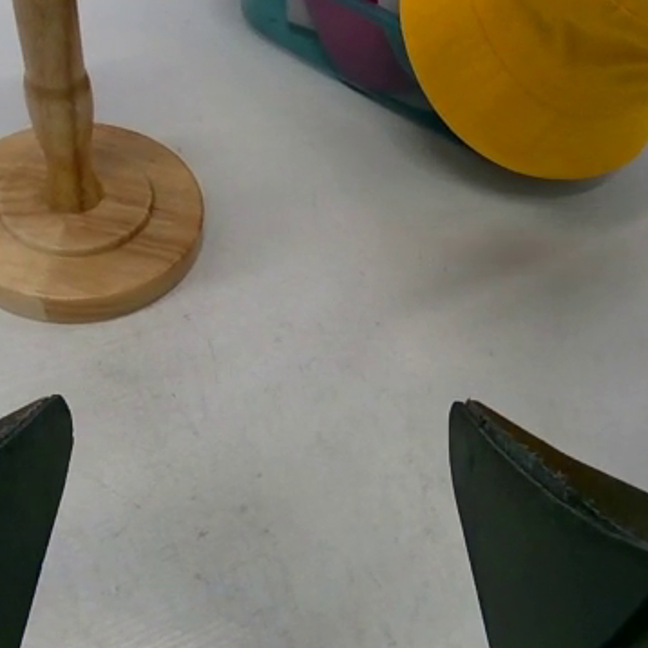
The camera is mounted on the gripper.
Input: In which direction, left or right, would the yellow hat travel across the frame if it were brought toward the middle?
Output: Left.
Input: After a quarter turn to the left, which edge would the yellow hat be closer to, the bottom or top?
Output: Top.
